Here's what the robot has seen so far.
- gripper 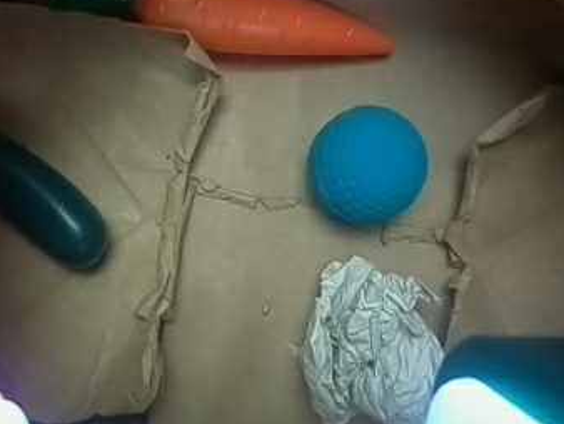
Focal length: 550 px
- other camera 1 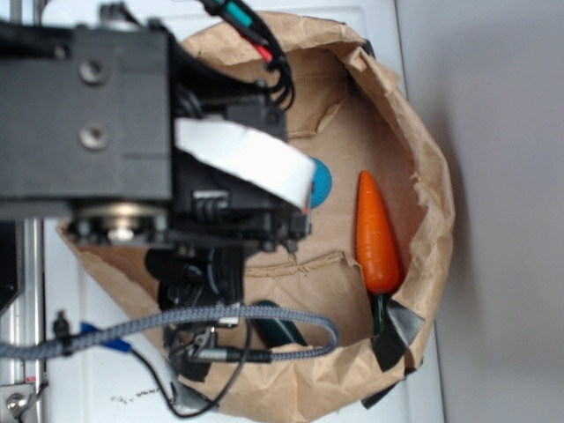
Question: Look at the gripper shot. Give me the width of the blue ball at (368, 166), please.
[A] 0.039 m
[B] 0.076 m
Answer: [A]

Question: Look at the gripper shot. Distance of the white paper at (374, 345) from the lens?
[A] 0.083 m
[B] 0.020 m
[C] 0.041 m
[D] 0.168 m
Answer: [D]

